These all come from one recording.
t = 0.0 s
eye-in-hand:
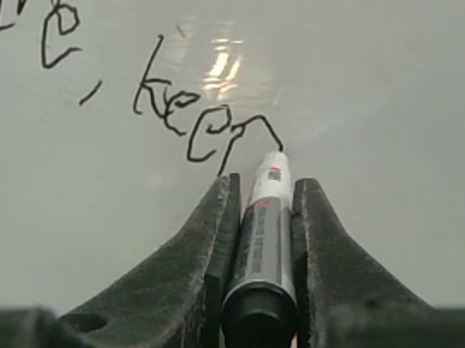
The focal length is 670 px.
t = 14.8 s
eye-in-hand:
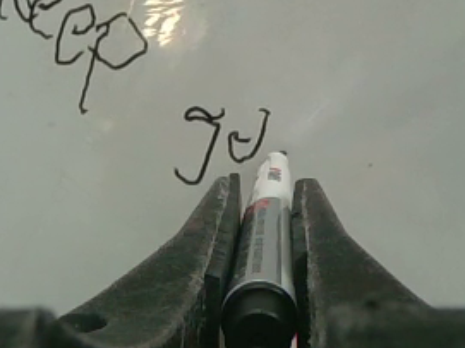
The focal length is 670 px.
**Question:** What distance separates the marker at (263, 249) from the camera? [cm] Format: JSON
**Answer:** {"estimate_cm": 11.0}

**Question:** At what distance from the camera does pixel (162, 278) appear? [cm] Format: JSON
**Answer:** {"estimate_cm": 9.4}

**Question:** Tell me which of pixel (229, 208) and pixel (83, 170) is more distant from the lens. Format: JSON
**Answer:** {"estimate": "pixel (83, 170)"}

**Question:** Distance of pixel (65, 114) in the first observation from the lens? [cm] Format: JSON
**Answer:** {"estimate_cm": 24.4}

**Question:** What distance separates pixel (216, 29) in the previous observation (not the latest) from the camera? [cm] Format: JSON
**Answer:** {"estimate_cm": 21.6}

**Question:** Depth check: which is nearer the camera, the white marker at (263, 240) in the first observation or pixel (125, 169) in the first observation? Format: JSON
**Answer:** {"estimate": "white marker at (263, 240) in the first observation"}

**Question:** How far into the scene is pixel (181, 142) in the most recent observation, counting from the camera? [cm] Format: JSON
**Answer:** {"estimate_cm": 22.8}

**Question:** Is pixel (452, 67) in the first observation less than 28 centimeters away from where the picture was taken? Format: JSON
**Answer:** {"estimate": true}

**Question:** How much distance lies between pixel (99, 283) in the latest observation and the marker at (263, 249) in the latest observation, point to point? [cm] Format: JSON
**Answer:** {"estimate_cm": 15.9}

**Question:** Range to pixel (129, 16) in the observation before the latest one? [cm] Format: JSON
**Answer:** {"estimate_cm": 22.6}

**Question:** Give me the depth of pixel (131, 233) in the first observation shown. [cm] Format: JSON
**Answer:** {"estimate_cm": 24.7}

